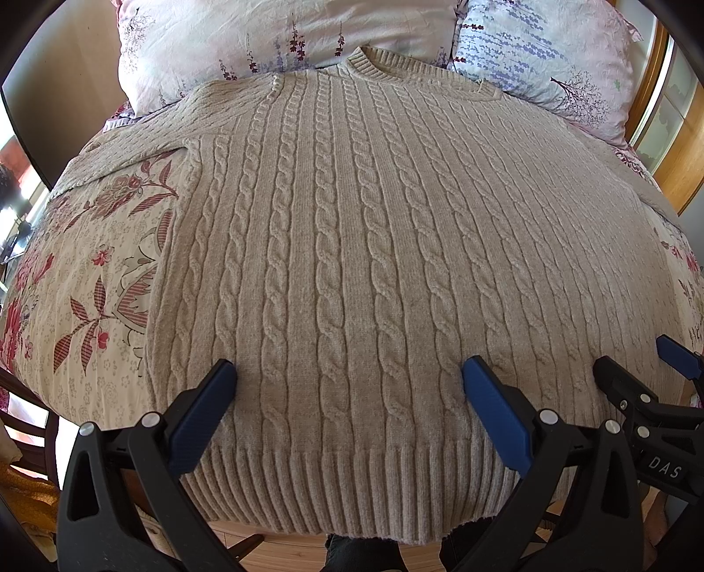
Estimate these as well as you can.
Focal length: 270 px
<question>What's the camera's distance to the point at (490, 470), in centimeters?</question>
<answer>Roughly 8cm</answer>
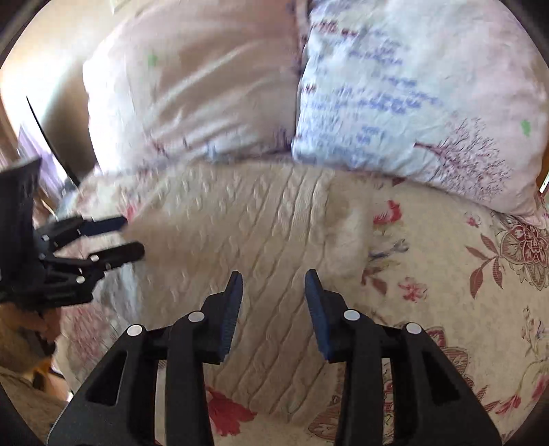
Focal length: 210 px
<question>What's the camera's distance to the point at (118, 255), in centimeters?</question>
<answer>Roughly 13cm</answer>
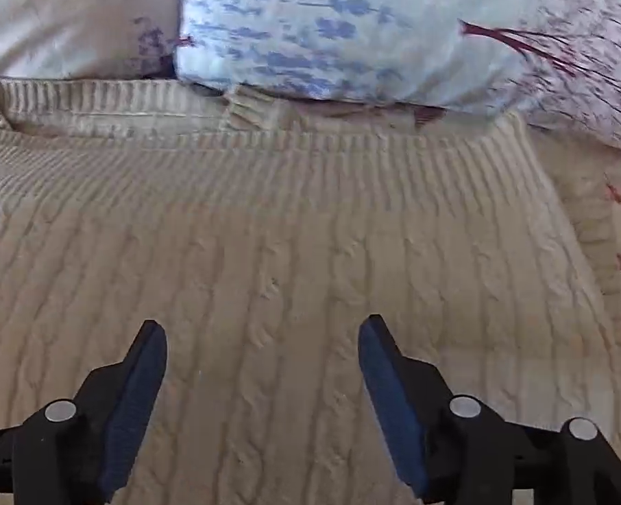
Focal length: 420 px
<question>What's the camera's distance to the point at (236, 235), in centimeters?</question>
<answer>Roughly 17cm</answer>
